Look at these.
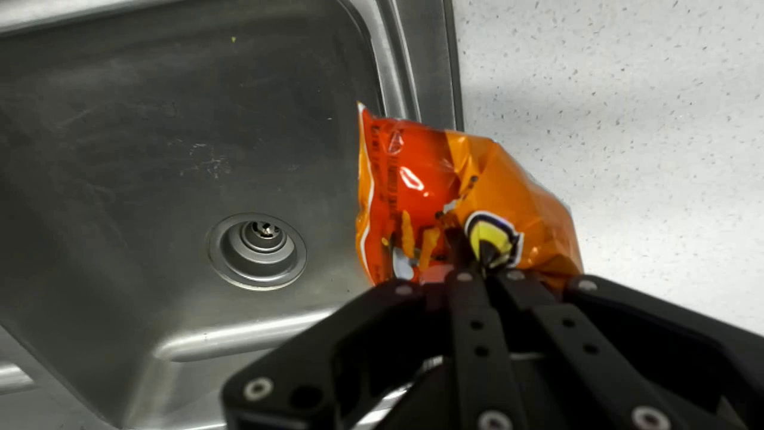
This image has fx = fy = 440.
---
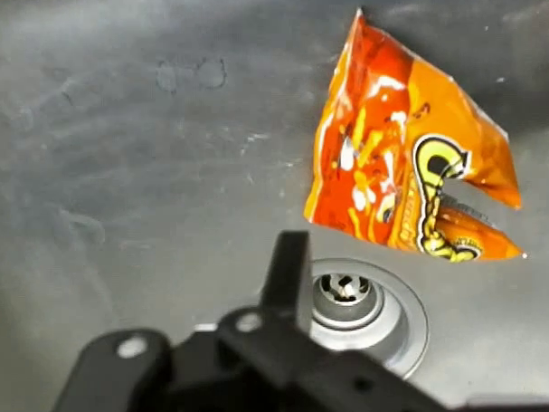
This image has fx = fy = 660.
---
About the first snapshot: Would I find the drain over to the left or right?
left
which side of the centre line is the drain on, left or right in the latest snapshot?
right
